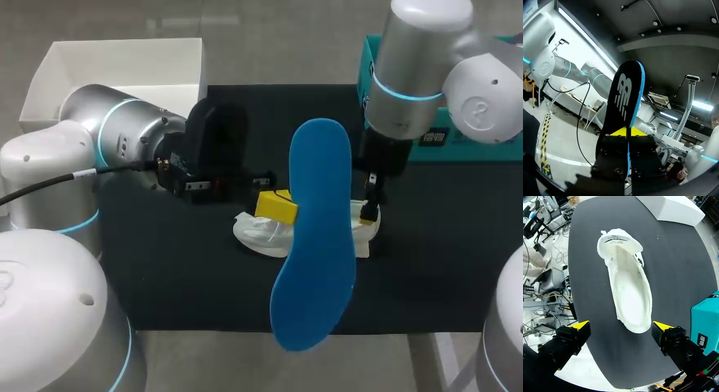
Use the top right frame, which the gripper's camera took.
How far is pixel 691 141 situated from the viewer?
13.390ft

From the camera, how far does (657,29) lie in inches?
59.07

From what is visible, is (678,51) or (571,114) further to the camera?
(571,114)

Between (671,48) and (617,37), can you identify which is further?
(617,37)

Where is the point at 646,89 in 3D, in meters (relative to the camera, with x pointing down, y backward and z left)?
(-0.426, -4.231, -1.315)

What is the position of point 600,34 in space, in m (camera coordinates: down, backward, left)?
(-2.165, -2.309, 0.773)

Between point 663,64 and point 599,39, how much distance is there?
2379mm

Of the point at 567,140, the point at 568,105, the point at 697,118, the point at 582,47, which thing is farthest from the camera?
the point at 697,118

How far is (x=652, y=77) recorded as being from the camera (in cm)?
358.9

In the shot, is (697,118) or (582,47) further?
(697,118)

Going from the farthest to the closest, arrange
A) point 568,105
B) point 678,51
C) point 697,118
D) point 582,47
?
point 697,118 → point 568,105 → point 582,47 → point 678,51

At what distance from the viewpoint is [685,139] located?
4473 millimetres

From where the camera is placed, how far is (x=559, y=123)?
1810 millimetres

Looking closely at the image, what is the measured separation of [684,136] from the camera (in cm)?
460.3

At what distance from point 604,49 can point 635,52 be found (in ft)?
3.92

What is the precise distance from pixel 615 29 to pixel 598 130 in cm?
383.7

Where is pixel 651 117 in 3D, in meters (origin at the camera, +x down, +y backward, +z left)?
(1.293, -5.336, -2.019)

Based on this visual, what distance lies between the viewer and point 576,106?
2929 millimetres

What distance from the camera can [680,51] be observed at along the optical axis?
5.592 feet

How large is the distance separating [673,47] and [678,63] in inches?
23.32

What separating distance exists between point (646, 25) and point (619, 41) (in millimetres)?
1330

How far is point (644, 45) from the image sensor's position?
192.4 cm

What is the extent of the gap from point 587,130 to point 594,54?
9.054 ft
